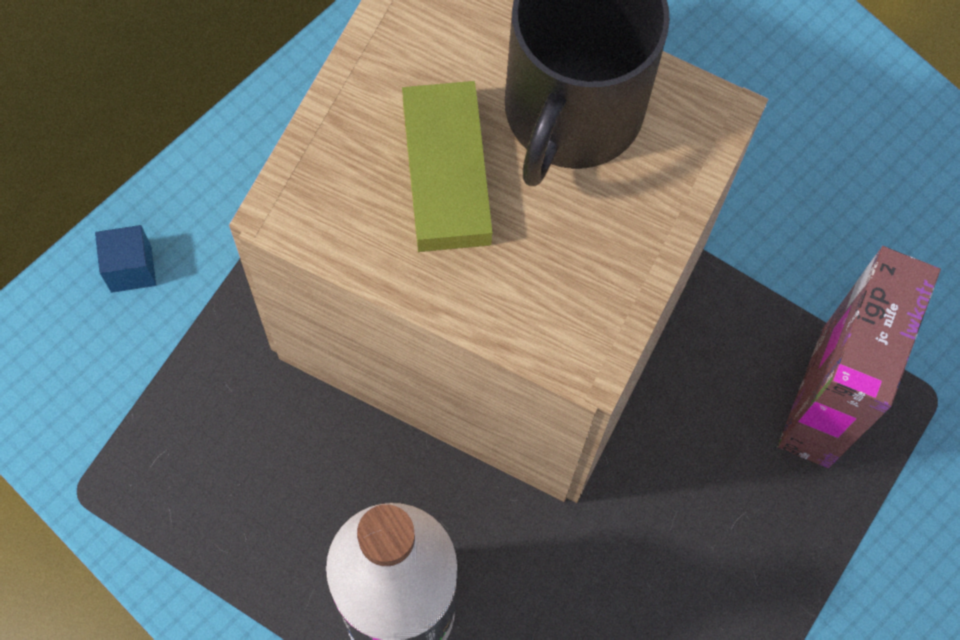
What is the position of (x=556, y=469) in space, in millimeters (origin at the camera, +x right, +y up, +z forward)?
(50, -98, 1134)

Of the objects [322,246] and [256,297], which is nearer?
[322,246]

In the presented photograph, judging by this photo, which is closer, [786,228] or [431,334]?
[431,334]

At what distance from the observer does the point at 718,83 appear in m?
1.026

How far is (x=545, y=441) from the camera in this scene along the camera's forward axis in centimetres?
108.0

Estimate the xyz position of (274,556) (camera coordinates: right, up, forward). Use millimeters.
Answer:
(-142, -163, 1196)

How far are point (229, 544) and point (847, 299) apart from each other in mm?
454

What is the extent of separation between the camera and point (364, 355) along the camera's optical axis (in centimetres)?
110.5

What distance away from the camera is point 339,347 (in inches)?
44.01

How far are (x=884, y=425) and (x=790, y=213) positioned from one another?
0.561ft

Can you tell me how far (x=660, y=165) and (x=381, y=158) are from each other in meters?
0.163

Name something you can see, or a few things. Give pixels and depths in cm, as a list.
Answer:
- block (446, 166): 98.4 cm
- mug (581, 55): 102.5 cm

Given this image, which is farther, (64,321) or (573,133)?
(64,321)

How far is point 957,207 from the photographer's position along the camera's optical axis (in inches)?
50.53

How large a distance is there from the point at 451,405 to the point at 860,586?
0.322 meters

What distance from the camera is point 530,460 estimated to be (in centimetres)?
114.7

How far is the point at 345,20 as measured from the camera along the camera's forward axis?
1318 millimetres

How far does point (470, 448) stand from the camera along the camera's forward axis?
3.941 ft
